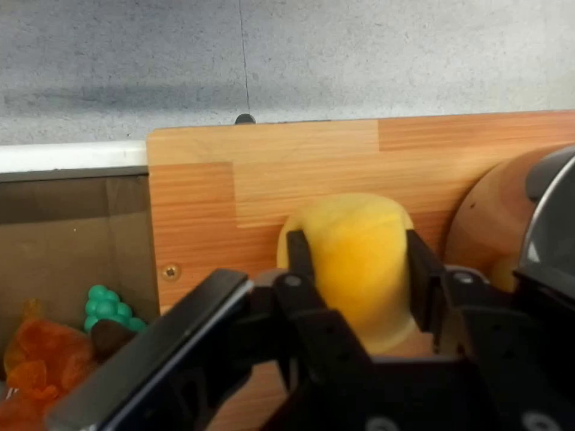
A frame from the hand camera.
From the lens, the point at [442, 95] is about 82.7 centimetres away.
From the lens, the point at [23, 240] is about 26.4 centimetres away.
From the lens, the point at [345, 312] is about 14.9 centimetres away.
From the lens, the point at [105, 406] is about 8.0 centimetres away.
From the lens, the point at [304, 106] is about 77.5 centimetres away.
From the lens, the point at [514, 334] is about 9.5 centimetres away.
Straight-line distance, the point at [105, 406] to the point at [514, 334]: 8.4 centimetres.
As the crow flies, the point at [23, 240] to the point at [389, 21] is 73.7 centimetres.
